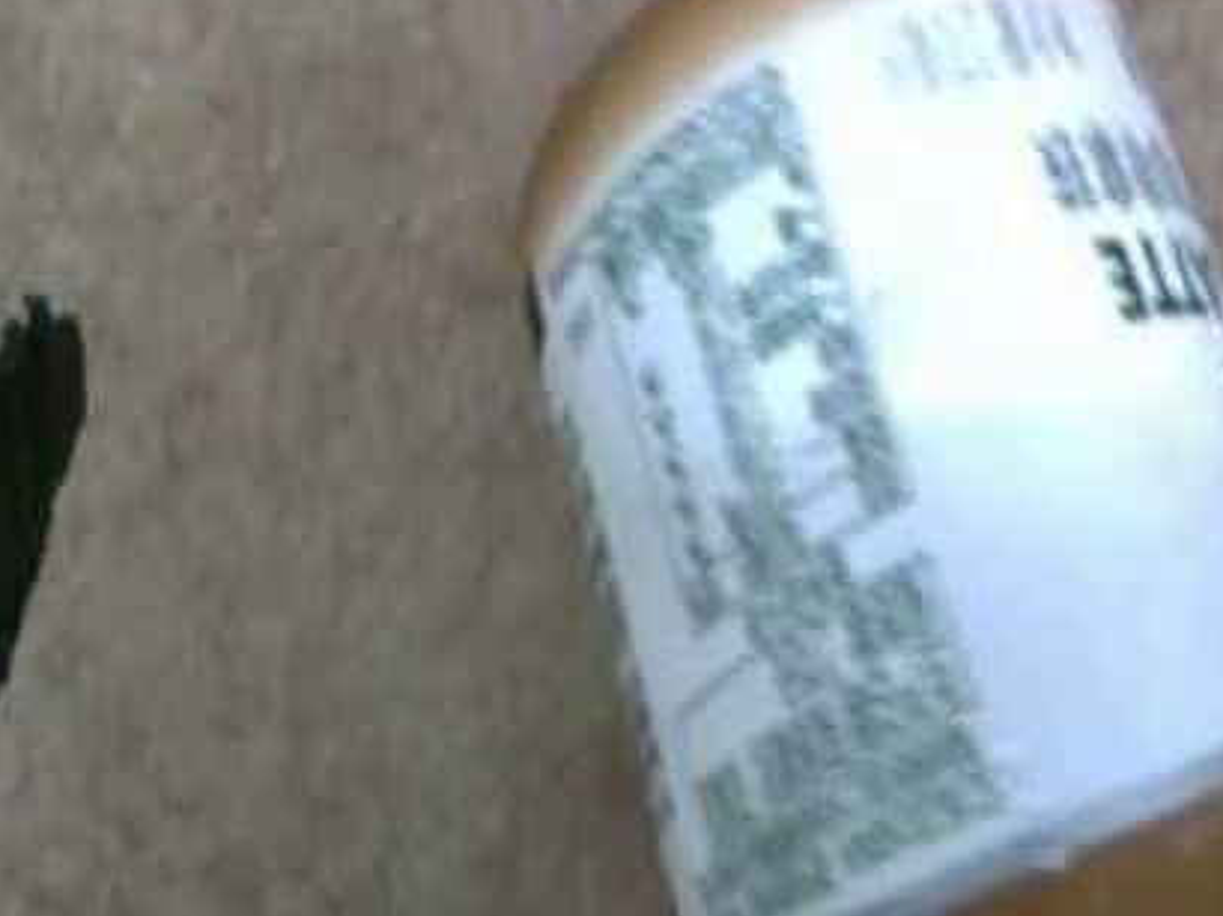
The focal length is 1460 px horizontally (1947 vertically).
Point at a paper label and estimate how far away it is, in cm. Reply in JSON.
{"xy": [976, 586], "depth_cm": 9.8}
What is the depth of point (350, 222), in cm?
15.6
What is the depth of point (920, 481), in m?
0.101
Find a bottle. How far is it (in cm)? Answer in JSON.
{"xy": [1027, 774], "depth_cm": 9.4}
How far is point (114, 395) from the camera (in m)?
0.150
